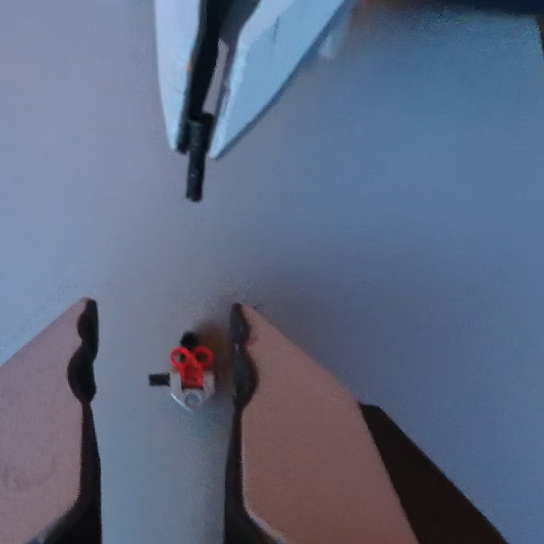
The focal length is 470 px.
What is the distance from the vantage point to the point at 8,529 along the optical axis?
57 mm

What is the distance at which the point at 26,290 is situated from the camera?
18.3cm

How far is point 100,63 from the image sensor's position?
24.0 cm

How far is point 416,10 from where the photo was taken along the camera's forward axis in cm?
28.9

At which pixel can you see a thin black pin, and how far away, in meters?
(195, 159), 0.136 meters

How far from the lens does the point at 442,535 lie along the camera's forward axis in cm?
7.1

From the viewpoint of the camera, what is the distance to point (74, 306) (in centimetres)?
11.7

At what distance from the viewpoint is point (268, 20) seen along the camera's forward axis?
124 mm
